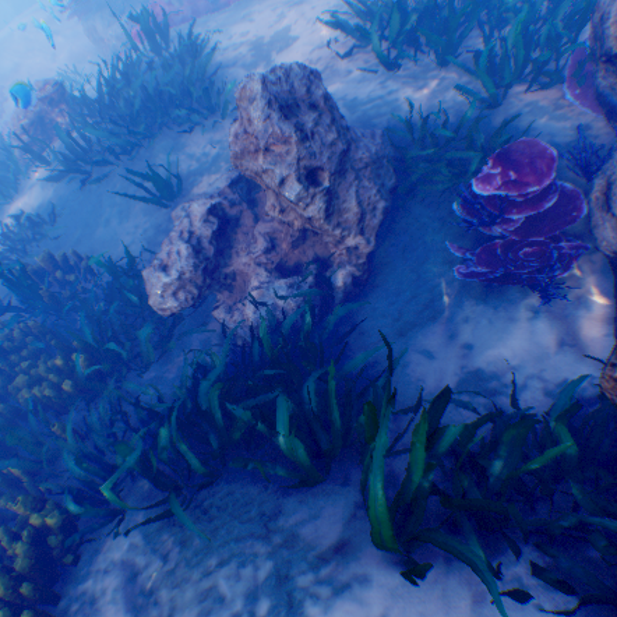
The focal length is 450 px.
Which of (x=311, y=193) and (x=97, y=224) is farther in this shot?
(x=97, y=224)

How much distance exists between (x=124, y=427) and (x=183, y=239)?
2.56 meters

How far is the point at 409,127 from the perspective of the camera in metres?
6.09

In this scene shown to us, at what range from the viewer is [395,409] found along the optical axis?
4805mm

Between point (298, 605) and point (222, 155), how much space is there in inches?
285

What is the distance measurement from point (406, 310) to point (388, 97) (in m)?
3.71

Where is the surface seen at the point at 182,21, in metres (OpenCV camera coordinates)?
(-3.84, -8.58, 13.25)

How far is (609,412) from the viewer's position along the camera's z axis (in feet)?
13.4

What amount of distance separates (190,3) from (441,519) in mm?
15623

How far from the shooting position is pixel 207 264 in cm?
599

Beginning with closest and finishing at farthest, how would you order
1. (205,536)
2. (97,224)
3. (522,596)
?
(522,596) → (205,536) → (97,224)

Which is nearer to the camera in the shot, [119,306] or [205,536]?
[205,536]

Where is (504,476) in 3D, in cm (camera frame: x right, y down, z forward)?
(154, 134, 368)

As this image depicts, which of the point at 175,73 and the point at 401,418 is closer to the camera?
the point at 401,418

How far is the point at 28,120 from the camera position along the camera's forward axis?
33.9 ft

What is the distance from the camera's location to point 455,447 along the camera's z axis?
12.7 ft

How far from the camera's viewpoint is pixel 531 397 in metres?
4.63

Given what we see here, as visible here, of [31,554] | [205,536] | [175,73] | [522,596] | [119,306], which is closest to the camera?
[522,596]

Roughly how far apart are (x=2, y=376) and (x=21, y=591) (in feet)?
11.4

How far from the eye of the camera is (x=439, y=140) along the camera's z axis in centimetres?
659

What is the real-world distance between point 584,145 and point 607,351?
2.48 m

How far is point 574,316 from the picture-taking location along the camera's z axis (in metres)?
4.93

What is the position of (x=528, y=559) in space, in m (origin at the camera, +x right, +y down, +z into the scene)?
(1.59, 1.83, 3.37)
